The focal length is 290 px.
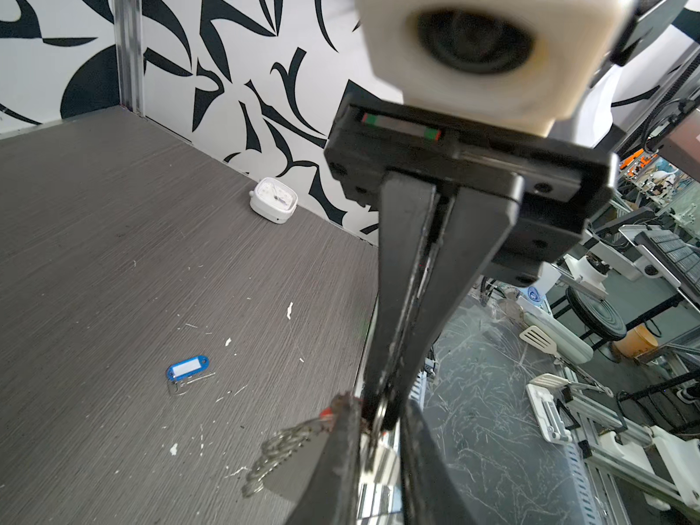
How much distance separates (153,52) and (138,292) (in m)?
0.562

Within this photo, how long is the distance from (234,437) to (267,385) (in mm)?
72

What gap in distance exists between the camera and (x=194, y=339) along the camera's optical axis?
1.503 feet

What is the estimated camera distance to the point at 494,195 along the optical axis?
0.089 metres

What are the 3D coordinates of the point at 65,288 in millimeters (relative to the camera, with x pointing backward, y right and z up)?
(-442, -381, -31)

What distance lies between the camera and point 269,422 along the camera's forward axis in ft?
1.390

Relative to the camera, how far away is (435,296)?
93mm

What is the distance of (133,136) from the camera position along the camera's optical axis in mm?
686

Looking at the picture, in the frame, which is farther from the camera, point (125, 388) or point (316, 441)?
point (125, 388)

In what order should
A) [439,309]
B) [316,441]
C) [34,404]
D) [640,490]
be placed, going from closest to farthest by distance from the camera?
1. [439,309]
2. [316,441]
3. [34,404]
4. [640,490]

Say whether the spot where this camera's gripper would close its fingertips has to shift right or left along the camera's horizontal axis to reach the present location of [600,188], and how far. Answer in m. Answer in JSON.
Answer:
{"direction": "right", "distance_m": 0.074}

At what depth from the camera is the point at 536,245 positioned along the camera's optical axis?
0.117m

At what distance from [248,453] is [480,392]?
0.439 m

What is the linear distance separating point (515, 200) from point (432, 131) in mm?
37

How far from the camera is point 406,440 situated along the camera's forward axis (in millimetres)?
76

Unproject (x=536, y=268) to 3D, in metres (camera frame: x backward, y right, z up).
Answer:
(-0.125, 0.085, -0.002)

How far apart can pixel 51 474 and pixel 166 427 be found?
0.302 feet

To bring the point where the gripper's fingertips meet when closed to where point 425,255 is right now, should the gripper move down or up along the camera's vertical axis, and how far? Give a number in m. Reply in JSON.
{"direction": "up", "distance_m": 0.050}

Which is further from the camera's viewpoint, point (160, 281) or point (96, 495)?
point (160, 281)

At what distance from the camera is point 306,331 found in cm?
53.4

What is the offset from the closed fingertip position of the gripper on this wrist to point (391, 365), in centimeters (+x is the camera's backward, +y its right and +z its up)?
(-0.3, 0.6, 1.5)

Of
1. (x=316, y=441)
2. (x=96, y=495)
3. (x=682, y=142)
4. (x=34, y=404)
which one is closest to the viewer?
(x=316, y=441)

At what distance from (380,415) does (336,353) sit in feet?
1.462

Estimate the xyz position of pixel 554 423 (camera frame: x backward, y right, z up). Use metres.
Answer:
(-0.577, 0.426, -0.312)

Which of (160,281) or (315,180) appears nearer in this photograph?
(160,281)

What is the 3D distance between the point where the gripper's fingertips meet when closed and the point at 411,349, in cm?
2.4

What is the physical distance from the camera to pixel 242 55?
2.148 ft
